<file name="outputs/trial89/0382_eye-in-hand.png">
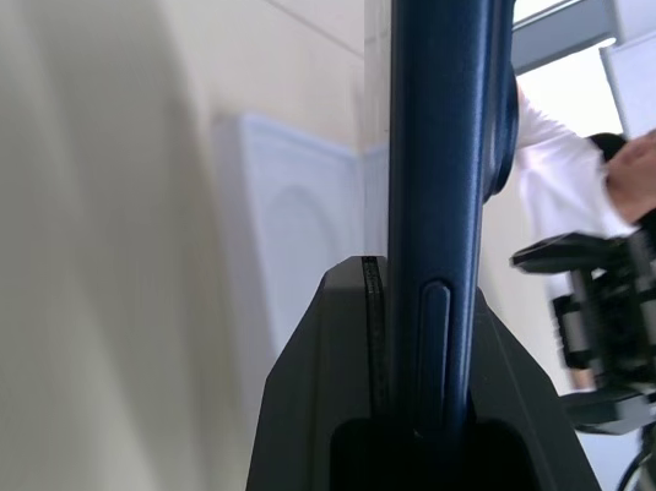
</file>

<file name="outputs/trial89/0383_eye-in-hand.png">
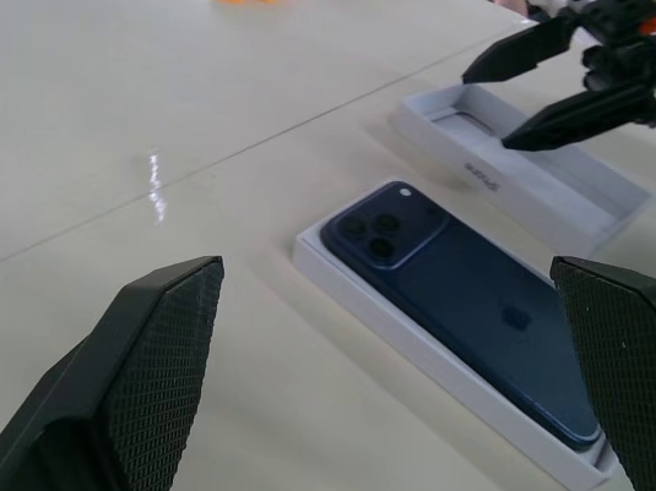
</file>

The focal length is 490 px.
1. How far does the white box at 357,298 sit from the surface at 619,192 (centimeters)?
Approximately 23.7 cm
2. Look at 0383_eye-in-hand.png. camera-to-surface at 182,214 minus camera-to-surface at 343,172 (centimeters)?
Approximately -5.6 cm
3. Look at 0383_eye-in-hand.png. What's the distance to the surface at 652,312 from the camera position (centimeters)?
Approximately 6.9 cm
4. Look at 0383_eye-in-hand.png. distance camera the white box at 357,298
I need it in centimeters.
Approximately 24.0 cm
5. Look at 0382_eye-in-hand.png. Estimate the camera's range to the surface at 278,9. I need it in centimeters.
Approximately 25.3 cm
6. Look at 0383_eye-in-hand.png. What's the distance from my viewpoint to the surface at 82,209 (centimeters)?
Approximately 26.0 cm
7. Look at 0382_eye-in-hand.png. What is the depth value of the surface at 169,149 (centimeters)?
Approximately 17.5 cm
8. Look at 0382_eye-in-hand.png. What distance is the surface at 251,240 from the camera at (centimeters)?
Approximately 19.4 cm
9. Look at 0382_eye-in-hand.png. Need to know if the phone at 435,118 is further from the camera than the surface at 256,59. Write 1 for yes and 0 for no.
0
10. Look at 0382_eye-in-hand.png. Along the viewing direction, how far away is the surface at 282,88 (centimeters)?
Approximately 23.9 cm
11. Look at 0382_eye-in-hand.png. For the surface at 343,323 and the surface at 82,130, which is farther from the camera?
The surface at 82,130
